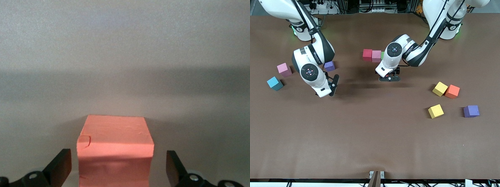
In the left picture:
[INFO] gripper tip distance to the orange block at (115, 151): 4 centimeters
